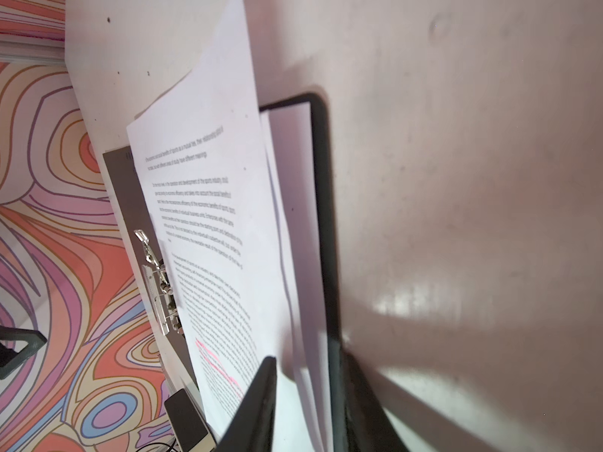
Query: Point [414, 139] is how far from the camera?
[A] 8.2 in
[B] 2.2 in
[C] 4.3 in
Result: B
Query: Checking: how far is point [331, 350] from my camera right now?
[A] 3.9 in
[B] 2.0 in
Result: A
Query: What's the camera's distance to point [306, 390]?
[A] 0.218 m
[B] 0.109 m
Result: B
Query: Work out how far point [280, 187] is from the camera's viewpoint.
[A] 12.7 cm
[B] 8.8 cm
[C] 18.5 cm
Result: B
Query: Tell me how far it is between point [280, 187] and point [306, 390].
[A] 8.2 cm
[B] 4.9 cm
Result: A
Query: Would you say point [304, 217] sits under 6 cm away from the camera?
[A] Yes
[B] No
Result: B
